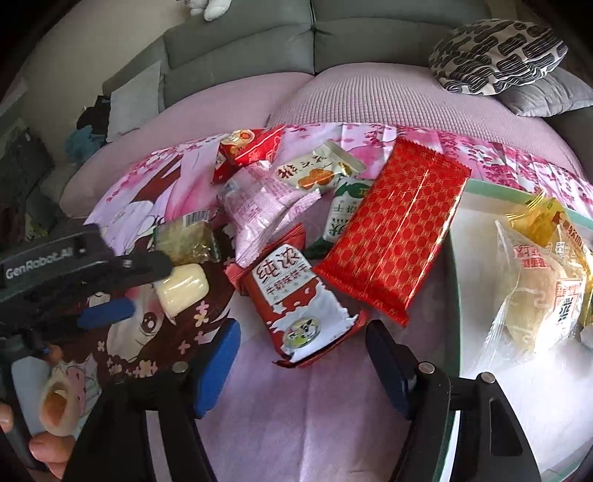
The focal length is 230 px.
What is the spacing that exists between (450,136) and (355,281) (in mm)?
261

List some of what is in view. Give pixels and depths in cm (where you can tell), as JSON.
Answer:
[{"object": "large red patterned packet", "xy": [393, 234], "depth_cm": 11.9}, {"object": "white tray", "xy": [543, 402]}, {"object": "red-and-white milk snack packet", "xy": [297, 304], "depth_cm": 12.0}, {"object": "clear-wrapped pastry", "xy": [534, 297]}]

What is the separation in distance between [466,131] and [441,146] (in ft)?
0.34

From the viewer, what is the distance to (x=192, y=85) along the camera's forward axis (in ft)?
2.36

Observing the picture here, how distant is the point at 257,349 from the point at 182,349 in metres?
0.06

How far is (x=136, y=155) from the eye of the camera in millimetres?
482

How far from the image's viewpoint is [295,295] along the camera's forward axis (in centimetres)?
12.3

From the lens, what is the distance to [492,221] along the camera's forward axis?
14.2 cm

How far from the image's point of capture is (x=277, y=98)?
473 mm

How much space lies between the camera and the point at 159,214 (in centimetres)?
22.3

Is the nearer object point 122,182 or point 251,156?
point 251,156

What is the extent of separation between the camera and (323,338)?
108 mm

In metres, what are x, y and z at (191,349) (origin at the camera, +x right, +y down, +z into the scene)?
(-0.077, 0.062, 0.140)

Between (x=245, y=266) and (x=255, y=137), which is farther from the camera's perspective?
(x=255, y=137)

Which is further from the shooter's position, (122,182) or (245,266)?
(122,182)

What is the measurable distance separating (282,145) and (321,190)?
0.369 feet

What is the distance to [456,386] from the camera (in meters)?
0.06

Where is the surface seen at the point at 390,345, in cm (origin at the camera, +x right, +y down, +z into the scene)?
(3.7, 3.5, 8.5)
